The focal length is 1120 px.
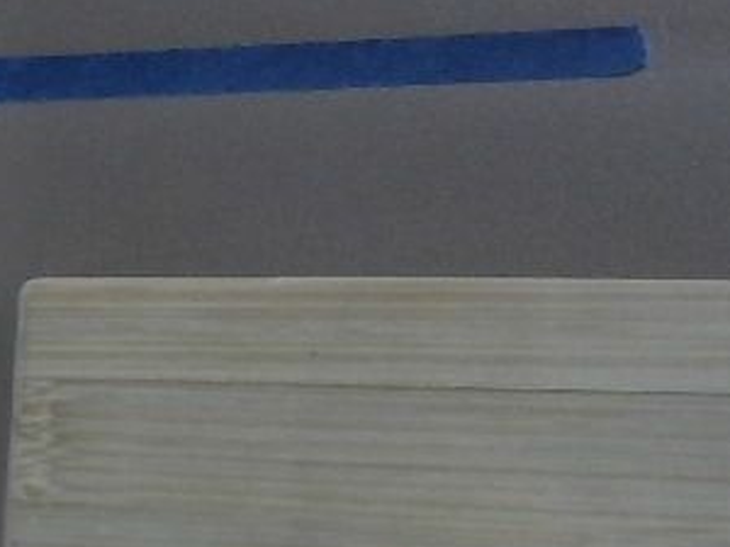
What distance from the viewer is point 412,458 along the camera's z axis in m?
0.202

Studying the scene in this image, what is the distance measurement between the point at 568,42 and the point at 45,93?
109 mm

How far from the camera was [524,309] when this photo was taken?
203 mm

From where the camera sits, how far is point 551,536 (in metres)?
0.198

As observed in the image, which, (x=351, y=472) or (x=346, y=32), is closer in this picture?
(x=351, y=472)

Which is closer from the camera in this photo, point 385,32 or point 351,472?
point 351,472

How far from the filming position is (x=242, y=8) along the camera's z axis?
0.762 feet

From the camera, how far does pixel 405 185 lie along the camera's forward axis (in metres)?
0.224

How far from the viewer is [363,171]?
0.740 ft

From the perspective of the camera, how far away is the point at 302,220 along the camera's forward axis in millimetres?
226

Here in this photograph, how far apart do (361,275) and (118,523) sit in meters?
0.066

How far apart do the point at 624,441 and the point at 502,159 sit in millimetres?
60

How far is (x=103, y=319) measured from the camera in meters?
0.211

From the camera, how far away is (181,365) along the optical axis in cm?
20.8

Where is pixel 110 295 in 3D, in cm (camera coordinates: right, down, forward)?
(-4.8, 0.4, 21.1)

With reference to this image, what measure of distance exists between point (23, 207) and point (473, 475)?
0.108 m

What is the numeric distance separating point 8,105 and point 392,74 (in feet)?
0.269

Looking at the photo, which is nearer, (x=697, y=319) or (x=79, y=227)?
(x=697, y=319)

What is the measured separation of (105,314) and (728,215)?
119 mm

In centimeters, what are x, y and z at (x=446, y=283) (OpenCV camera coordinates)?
(1.5, 0.2, 20.5)

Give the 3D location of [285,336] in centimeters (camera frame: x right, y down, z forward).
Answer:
(-1.5, 1.2, 20.7)
